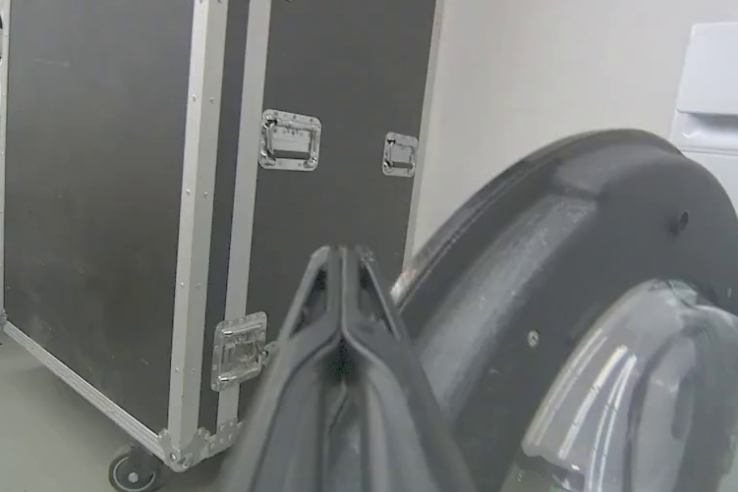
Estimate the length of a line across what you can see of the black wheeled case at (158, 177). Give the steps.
Physical span ~ 104.5 cm
Edges: (3, 175), (415, 181)
Span in pixels = sqrt((415 - 3)**2 + (181 - 175)**2) = 412 px
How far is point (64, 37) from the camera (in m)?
0.969
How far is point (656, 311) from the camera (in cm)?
26.2
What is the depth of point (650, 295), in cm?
26.9
